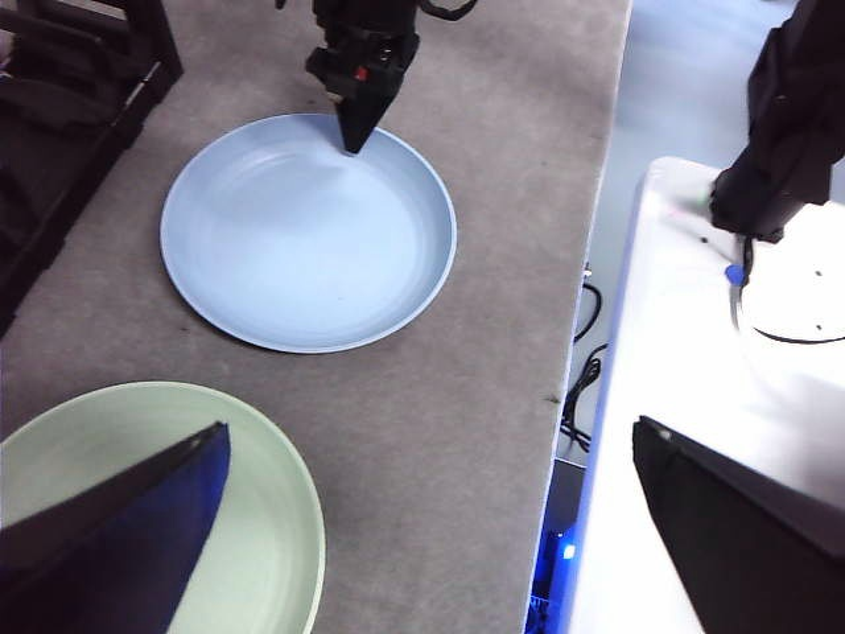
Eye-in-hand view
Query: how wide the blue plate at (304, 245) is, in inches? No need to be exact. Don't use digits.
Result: Eight inches.
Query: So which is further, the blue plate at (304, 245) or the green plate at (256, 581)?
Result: The blue plate.
